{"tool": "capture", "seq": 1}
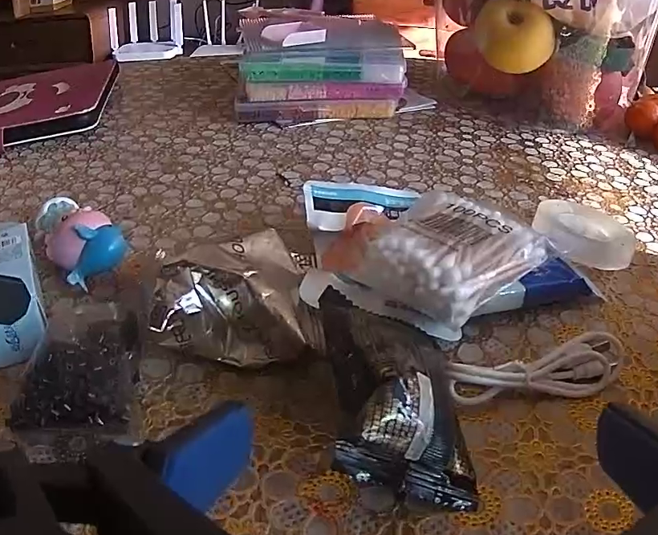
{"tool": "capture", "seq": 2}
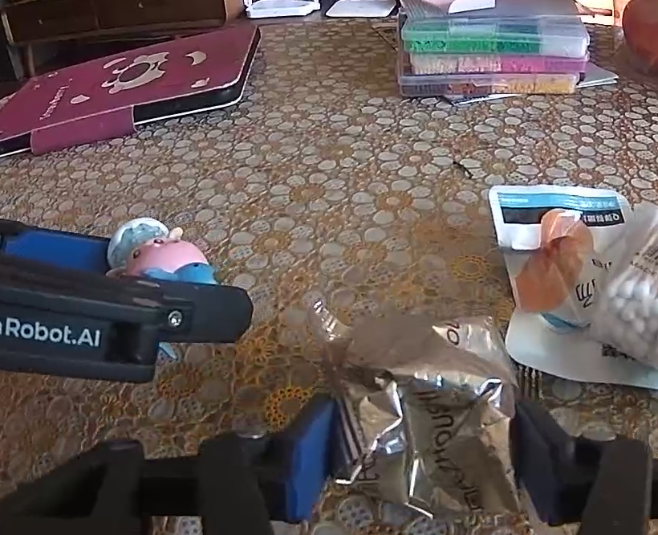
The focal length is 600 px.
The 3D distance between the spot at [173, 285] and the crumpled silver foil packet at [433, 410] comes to 8.3 centimetres.
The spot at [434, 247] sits 27.3 centimetres from the camera.
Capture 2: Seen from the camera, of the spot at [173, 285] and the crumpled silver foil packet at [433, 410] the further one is the spot at [173, 285].
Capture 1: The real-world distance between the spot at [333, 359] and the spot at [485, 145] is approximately 27.8 centimetres.
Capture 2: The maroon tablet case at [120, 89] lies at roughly 44.9 centimetres from the camera.
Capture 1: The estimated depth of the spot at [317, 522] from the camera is 18.0 centimetres.
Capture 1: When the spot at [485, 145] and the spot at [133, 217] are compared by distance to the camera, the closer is the spot at [133, 217].
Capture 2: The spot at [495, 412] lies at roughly 13.4 centimetres from the camera.
